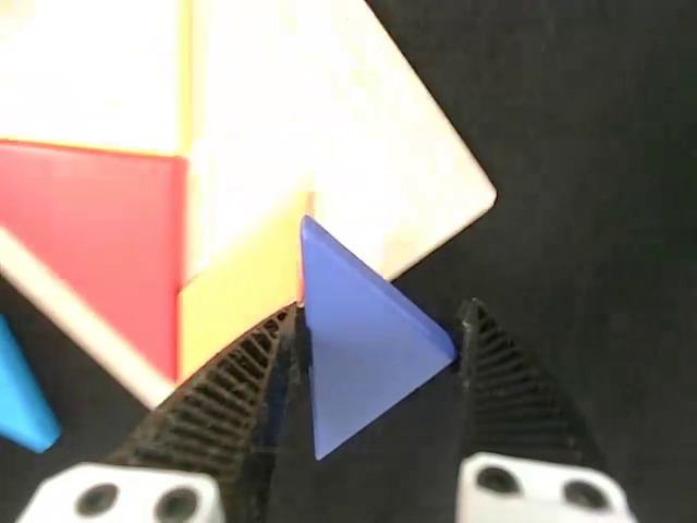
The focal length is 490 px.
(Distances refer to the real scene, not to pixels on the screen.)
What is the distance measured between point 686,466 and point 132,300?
212 mm

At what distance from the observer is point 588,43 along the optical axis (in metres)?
0.14

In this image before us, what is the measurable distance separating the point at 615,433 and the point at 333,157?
14.5 centimetres

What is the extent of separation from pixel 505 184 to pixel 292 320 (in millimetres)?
76

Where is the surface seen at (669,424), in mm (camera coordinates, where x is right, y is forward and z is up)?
(120, 182, -63)

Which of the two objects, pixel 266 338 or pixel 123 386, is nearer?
pixel 266 338

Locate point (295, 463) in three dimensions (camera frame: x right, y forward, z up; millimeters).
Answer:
(-17, 179, -76)

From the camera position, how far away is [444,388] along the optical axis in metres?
0.17

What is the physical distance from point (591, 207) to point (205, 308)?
0.398 feet

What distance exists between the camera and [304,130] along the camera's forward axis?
137mm

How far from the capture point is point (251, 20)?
5.02 inches

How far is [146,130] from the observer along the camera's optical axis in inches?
5.27

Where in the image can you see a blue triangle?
[359,349]

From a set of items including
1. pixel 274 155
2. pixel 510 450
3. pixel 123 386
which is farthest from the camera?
pixel 123 386

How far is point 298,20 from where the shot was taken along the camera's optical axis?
128 mm

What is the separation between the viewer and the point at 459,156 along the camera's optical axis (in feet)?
0.46

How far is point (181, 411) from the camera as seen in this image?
0.09 meters

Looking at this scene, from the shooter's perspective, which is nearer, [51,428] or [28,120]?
[28,120]
